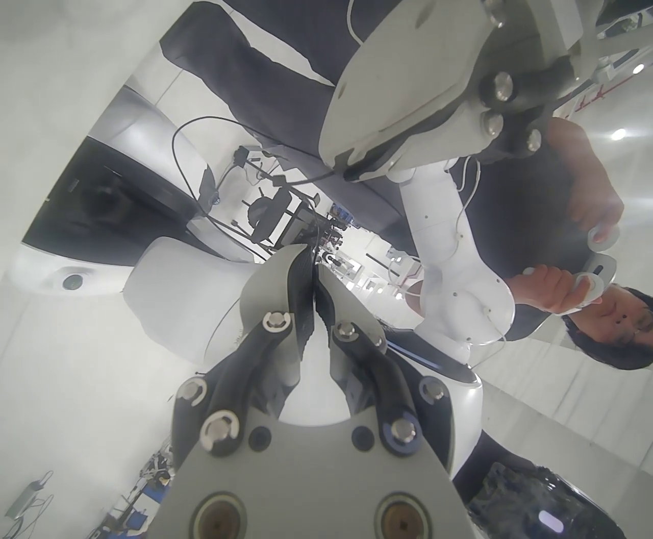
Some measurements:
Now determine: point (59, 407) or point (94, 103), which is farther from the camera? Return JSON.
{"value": "point (59, 407)"}
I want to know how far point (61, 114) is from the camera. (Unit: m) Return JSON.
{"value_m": 0.163}
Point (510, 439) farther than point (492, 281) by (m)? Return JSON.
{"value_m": 3.779}
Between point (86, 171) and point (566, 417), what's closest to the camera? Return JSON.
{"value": "point (86, 171)"}
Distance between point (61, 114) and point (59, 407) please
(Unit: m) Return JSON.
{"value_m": 2.039}
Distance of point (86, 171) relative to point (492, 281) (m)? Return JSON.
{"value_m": 0.956}
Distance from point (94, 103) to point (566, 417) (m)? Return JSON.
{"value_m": 6.557}
